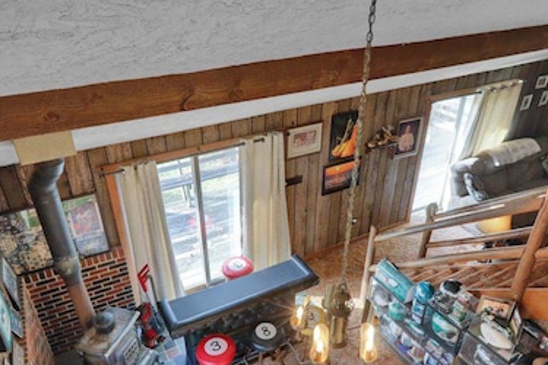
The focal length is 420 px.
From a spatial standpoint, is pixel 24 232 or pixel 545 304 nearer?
pixel 545 304

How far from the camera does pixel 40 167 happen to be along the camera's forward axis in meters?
3.41

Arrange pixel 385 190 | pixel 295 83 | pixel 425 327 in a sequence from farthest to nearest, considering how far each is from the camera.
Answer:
pixel 385 190
pixel 425 327
pixel 295 83

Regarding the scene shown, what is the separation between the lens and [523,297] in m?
3.01

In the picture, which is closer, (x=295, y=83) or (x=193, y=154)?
(x=295, y=83)

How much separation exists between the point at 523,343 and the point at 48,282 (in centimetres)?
442

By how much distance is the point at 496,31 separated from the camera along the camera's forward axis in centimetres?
320

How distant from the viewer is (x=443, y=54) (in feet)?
9.95

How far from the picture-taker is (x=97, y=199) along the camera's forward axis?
14.3 feet

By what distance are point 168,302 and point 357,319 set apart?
2.33m

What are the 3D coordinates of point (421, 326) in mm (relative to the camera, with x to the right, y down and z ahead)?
(1436, 1412, 4084)

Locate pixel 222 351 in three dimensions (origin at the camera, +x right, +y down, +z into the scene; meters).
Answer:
(-0.49, 1.62, 3.94)

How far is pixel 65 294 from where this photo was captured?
4444 millimetres

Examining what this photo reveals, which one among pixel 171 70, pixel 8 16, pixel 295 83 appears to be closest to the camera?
pixel 8 16

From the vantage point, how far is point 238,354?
176 inches

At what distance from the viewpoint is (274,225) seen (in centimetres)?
551

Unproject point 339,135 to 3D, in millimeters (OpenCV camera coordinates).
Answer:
(840, -593, 5551)

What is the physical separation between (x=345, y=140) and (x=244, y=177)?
1.47 m

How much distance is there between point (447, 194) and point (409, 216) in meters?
0.86

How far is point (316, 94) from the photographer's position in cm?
437

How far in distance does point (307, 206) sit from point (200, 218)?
153cm

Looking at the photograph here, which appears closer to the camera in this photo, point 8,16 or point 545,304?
point 8,16

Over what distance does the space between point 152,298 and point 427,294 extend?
10.3 ft
